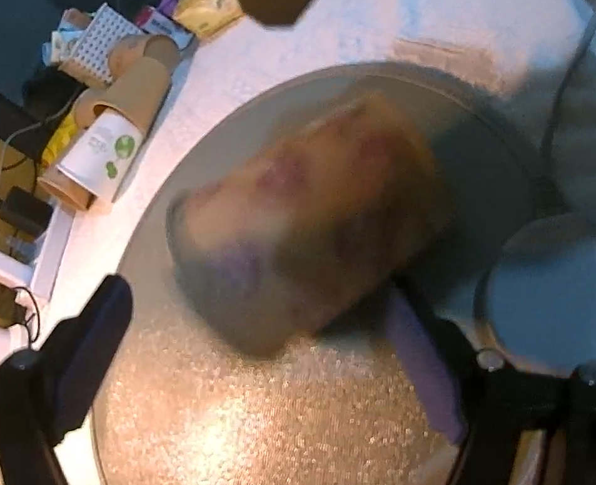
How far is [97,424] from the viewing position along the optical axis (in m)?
0.228

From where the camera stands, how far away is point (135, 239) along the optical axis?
11.59 inches

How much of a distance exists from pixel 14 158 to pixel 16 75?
163 millimetres

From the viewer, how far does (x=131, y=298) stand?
11.2 centimetres

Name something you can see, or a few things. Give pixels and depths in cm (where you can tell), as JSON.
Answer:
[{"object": "round grey mat", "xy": [294, 435], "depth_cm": 14.3}, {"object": "flower-printed paper cup", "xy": [306, 229]}]

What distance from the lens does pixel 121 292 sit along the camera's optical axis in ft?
0.344

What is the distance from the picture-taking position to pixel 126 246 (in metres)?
0.299

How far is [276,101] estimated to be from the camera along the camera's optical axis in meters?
0.244

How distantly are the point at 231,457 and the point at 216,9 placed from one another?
14.99 inches

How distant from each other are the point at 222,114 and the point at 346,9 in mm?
128

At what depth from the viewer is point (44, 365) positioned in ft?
0.229

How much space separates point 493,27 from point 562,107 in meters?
0.066

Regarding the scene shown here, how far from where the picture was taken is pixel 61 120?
0.481 metres

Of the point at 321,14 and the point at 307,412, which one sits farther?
the point at 321,14

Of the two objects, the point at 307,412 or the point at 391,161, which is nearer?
the point at 391,161

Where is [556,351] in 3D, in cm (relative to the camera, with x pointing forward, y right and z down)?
(9.1, 7.7, 3.5)

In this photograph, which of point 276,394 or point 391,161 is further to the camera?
point 276,394

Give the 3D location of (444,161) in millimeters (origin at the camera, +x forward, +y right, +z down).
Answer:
(150, 62, -32)
